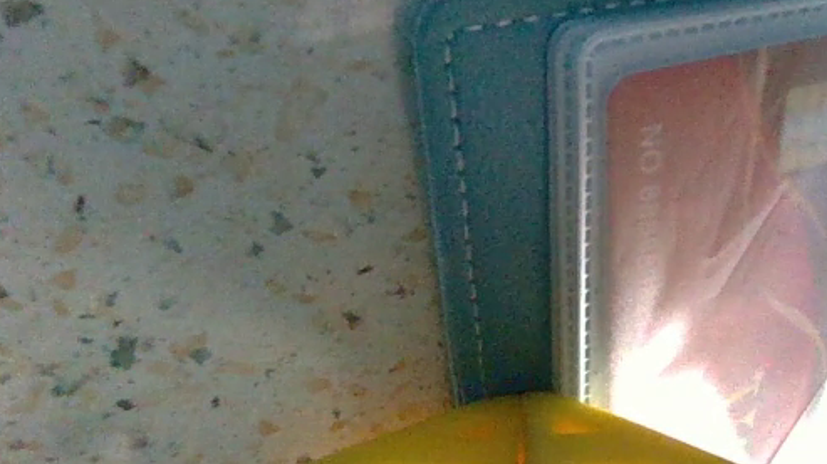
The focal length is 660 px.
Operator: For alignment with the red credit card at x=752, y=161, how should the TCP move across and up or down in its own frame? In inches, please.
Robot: You'd move 1.2in right and 1.4in up.
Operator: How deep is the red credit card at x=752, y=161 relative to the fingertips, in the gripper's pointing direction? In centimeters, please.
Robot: 1.0cm from the fingertips.
